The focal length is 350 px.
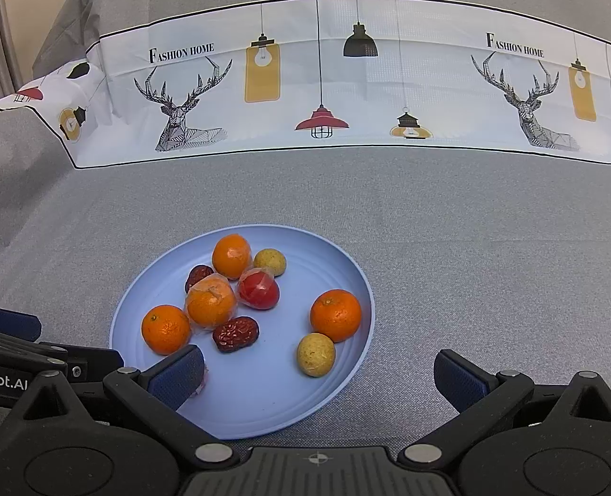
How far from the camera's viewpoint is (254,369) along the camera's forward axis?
0.770 feet

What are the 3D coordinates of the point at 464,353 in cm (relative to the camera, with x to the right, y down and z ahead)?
(11.4, 7.5, 23.0)

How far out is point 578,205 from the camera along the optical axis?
0.36 metres

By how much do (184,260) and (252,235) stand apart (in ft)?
0.22

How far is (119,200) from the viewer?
17.18 inches

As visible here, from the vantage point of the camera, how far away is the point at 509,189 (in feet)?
1.29

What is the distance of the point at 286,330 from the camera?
25.8 centimetres

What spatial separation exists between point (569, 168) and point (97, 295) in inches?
25.52

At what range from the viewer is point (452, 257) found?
1.011 ft

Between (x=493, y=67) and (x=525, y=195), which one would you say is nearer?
(x=525, y=195)

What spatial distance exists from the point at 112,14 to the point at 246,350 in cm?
68.7

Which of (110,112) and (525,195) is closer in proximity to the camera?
(525,195)

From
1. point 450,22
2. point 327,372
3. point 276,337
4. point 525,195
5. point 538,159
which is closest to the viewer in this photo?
point 327,372

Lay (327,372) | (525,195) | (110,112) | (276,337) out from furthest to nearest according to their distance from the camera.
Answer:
(110,112)
(525,195)
(276,337)
(327,372)

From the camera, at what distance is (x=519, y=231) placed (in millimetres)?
330

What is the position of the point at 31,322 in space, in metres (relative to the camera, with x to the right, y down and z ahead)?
(-0.194, 0.048, 0.192)

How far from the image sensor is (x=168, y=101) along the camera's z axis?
58.5 centimetres

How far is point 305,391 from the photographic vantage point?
0.714ft

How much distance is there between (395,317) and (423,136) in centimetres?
34.6

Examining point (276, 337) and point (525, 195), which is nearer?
point (276, 337)

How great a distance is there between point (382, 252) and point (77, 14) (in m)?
0.85

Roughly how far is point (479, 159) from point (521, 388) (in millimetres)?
448

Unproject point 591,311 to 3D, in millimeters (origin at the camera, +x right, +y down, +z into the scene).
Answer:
(255, 53, 238)
